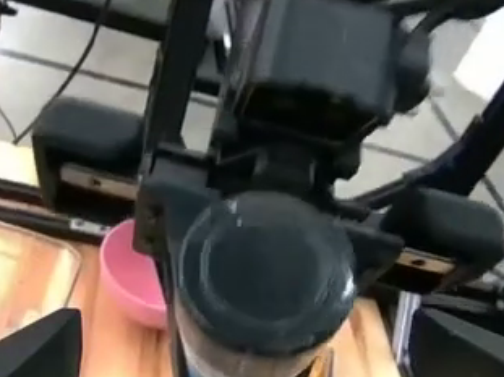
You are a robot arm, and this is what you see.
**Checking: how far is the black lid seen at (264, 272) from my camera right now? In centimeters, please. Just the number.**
12.7

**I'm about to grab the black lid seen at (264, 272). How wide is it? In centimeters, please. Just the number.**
4.2

